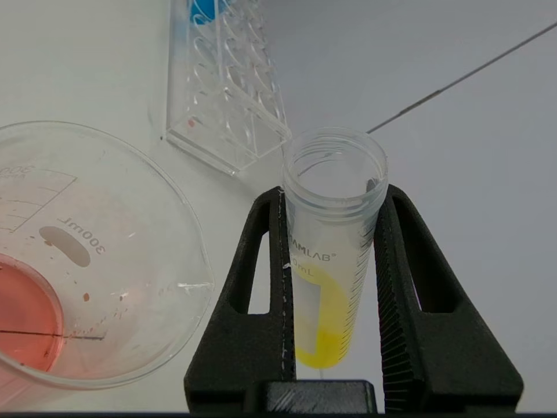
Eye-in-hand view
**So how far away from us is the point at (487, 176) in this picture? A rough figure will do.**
31 centimeters

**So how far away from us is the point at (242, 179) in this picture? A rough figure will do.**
39 centimeters

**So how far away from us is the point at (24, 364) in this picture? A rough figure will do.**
17 centimeters

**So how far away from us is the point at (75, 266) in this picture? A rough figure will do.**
18 centimeters

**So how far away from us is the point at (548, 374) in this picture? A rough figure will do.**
24 centimeters

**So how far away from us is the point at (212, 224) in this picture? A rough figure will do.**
32 centimeters

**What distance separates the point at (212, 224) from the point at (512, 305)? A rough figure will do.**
24 centimeters

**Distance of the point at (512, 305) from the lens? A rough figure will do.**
27 centimeters

